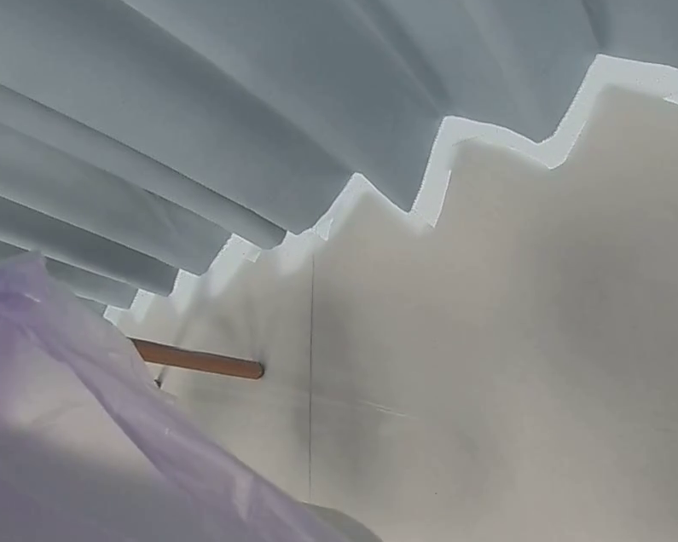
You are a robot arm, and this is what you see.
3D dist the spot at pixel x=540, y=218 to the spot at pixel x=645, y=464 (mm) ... 288
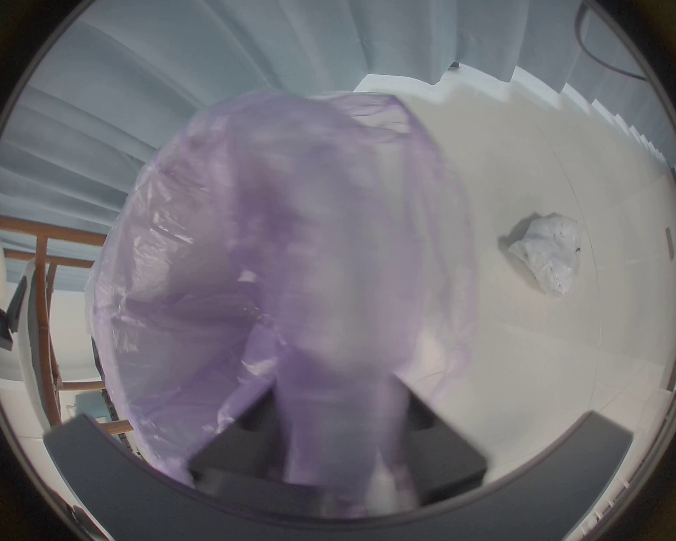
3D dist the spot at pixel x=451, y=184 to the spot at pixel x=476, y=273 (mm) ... 142
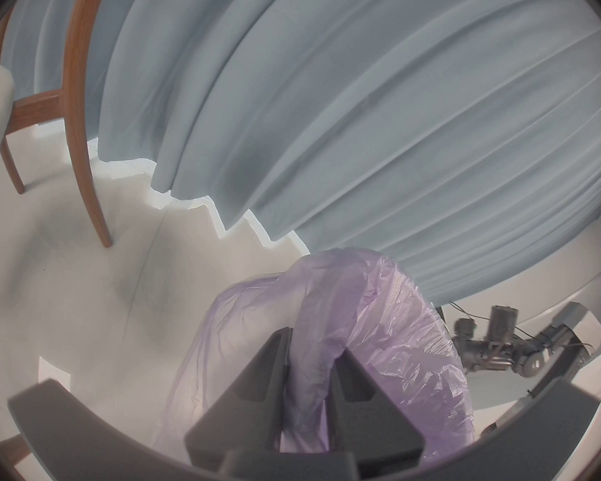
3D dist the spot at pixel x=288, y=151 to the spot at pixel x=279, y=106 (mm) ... 118
